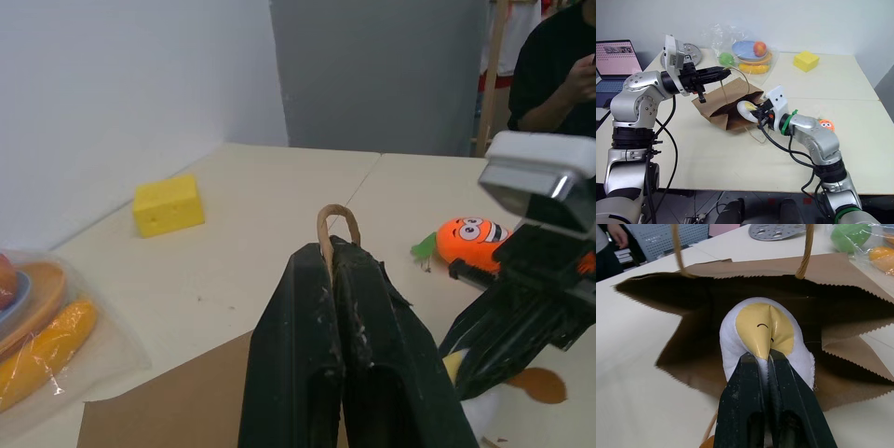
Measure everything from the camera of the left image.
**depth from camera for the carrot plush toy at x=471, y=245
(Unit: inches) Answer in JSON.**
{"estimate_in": 15}

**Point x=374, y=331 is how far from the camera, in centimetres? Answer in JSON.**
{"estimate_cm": 6}

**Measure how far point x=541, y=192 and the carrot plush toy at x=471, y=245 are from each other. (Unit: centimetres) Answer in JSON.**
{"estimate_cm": 26}

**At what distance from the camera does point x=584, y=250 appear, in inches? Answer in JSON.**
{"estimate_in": 7}

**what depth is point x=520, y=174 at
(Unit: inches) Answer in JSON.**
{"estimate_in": 6}

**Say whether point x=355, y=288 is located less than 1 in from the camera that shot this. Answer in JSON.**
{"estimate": false}

